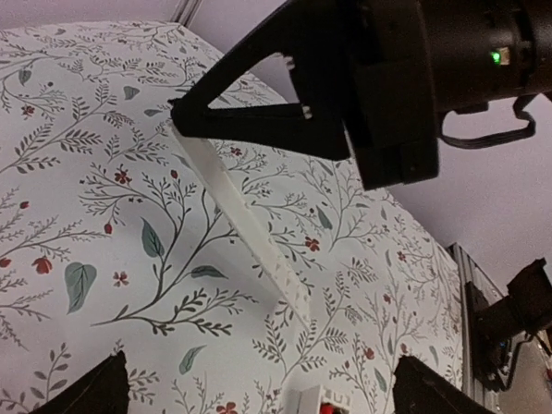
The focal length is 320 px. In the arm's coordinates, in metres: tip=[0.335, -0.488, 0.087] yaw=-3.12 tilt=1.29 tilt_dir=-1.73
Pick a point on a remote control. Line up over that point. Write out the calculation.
Remote control: pixel (298, 413)
Spot straight below the gripper: (178, 410)
Gap right in the picture: about 0.080 m
Gap up in the picture: about 0.006 m
Picture right, in the arm's axes = (cos(yaw), sin(yaw)) = (cos(-3.12), sin(-3.12)) = (-1.000, -0.022)
Picture up, in the arm's axes = (-sin(yaw), cos(yaw)) = (0.022, -1.000)
Move = gap right * picture right + gap up * picture up = 0.080 * (-1.000, -0.022) + 0.006 * (0.022, -1.000) = (-0.080, -0.008) m
Target = tip + move = (0.335, -0.488) + (-0.080, -0.008) = (0.255, -0.496) m
Distance to move = sqrt((-0.080)^2 + (-0.008)^2) = 0.080 m
Lined up already (within 0.02 m)? 0.080 >= 0.02, so no
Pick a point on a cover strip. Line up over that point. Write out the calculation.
Cover strip: pixel (243, 217)
Spot straight below the gripper: (178, 410)
Gap right in the picture: about 0.003 m
Gap up in the picture: about 0.096 m
Picture right, in the arm's axes = (cos(yaw), sin(yaw)) = (cos(-3.12), sin(-3.12)) = (-1.000, -0.022)
Picture up, in the arm's axes = (-sin(yaw), cos(yaw)) = (0.022, -1.000)
Move = gap right * picture right + gap up * picture up = 0.003 * (-1.000, -0.022) + 0.096 * (0.022, -1.000) = (-0.001, -0.096) m
Target = tip + move = (0.335, -0.488) + (-0.001, -0.096) = (0.334, -0.584) m
Distance to move = sqrt((-0.001)^2 + (-0.096)^2) = 0.096 m
Lined up already (within 0.02 m)? 0.096 >= 0.02, so no
